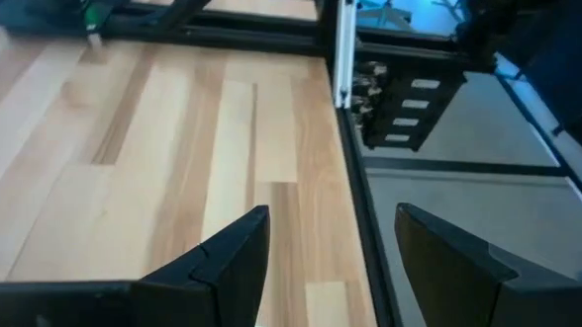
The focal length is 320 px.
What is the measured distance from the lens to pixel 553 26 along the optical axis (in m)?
1.91

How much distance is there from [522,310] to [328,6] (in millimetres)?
446

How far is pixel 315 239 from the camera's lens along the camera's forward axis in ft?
0.94

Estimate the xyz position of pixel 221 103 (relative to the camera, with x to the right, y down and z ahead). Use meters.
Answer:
(-0.083, -0.073, 0.388)

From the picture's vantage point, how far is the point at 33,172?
11.72 inches

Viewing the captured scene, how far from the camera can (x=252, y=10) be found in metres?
0.55

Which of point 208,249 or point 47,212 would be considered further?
point 47,212

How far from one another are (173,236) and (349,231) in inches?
6.13

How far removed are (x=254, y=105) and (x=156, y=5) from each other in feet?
0.78

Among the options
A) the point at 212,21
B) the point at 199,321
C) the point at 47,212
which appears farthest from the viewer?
the point at 212,21

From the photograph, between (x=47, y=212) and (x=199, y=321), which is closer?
(x=199, y=321)

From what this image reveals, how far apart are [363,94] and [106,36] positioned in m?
0.39

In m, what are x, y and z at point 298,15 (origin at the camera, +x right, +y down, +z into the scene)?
(0.013, -0.259, 0.556)

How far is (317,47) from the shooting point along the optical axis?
1.552ft

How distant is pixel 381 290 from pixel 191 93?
30.3 centimetres

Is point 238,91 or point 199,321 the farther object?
point 238,91

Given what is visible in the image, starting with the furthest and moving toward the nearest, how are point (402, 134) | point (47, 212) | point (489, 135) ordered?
point (489, 135)
point (402, 134)
point (47, 212)

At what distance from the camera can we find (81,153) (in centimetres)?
31.8

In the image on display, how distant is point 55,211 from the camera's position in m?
0.28

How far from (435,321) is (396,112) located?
0.52 m

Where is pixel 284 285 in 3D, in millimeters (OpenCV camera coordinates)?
(-5, 98, 259)

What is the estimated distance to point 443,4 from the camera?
8.574 ft

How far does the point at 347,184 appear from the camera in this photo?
33.2 cm
